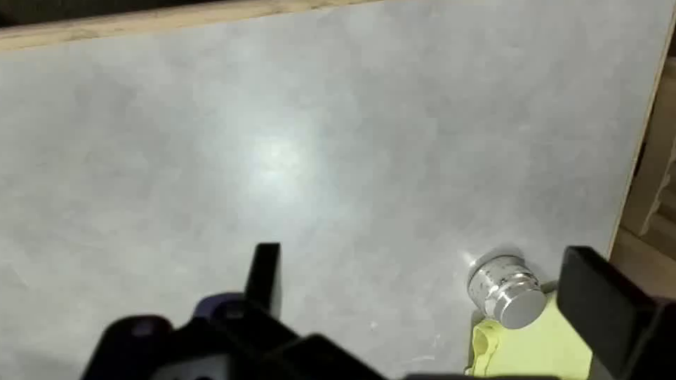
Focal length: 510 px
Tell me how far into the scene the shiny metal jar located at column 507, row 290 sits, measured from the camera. about 62.2 centimetres
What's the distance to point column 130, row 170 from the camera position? about 46.2 centimetres
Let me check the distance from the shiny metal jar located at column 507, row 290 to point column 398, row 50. about 32.3 centimetres
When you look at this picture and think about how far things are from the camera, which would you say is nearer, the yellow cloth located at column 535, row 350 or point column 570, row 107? point column 570, row 107
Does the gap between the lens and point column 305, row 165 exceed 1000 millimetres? no
